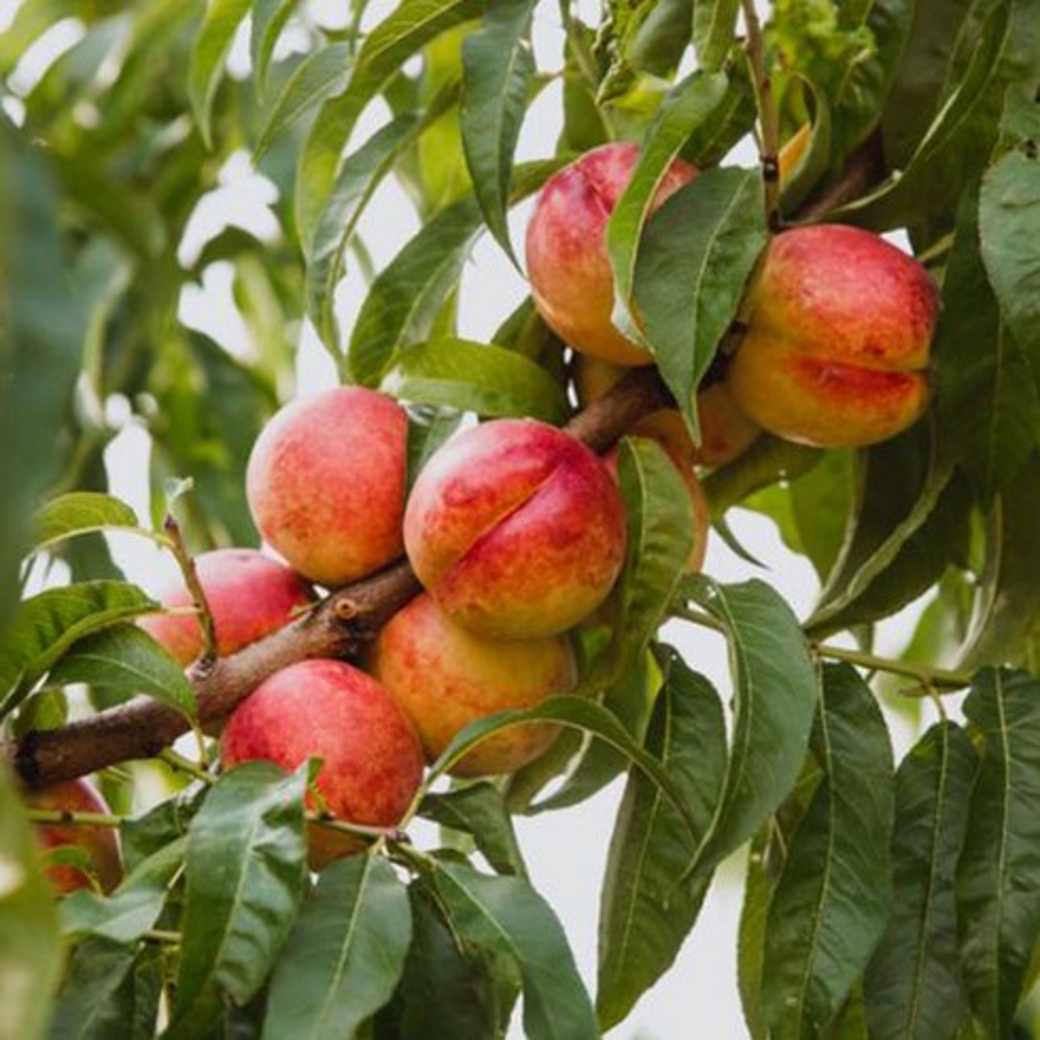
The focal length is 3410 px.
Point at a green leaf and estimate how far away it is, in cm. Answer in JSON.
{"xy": [661, 845], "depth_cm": 102.8}
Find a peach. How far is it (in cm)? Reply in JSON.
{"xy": [586, 249], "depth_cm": 106.9}
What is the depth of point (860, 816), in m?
1.029
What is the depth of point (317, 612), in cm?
107.9
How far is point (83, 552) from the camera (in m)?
1.323
